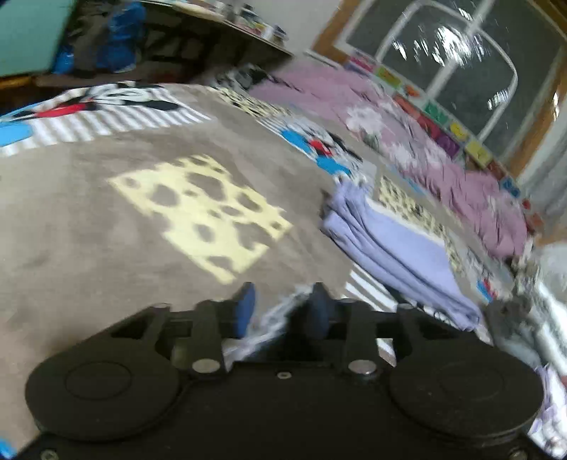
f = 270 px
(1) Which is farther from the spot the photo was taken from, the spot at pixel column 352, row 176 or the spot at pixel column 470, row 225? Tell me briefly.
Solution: The spot at pixel column 470, row 225 is further.
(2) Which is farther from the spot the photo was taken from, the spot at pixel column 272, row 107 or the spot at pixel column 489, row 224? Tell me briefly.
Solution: The spot at pixel column 489, row 224 is further.
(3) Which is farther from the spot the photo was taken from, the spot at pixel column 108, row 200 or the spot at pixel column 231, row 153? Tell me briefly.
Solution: The spot at pixel column 231, row 153 is further.
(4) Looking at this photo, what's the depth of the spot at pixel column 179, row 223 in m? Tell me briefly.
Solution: The depth is 0.192 m.
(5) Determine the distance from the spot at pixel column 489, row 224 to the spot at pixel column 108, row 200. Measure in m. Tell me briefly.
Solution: It's about 1.447 m.
